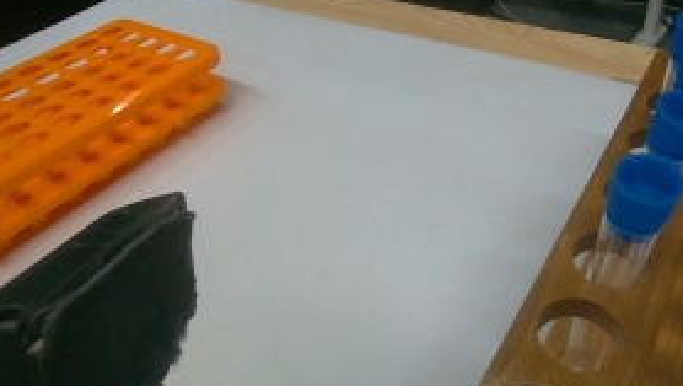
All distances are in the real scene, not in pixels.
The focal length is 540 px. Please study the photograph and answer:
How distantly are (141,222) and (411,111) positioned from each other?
0.314 metres

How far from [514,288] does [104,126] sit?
0.260 metres

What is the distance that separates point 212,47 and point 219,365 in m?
0.230

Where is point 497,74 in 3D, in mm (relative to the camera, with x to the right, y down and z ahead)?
(119, -90, 395)

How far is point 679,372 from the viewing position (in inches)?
7.58

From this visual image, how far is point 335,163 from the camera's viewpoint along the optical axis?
34.5 cm

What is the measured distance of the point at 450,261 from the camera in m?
0.270

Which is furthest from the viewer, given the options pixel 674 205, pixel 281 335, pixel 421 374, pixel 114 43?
pixel 114 43

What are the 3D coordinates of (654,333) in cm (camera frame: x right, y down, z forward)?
(8.3, 3.7, 13.3)

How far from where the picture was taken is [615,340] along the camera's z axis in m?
0.137

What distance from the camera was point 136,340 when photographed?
73 mm

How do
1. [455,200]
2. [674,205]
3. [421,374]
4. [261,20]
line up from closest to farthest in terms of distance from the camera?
[674,205] → [421,374] → [455,200] → [261,20]

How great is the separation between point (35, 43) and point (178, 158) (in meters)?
0.299

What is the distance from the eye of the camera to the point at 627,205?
0.119 meters

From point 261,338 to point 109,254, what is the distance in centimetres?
19.7

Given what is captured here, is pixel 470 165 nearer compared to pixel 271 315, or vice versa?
pixel 271 315

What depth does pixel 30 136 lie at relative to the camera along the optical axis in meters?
0.334

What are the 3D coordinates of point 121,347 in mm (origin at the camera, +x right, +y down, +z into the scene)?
(-27, 19, 70)

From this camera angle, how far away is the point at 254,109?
0.409 m

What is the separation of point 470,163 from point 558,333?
171 millimetres

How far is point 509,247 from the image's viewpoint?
0.888ft

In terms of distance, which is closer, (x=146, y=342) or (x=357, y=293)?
(x=146, y=342)

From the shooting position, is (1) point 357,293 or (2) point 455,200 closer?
(1) point 357,293
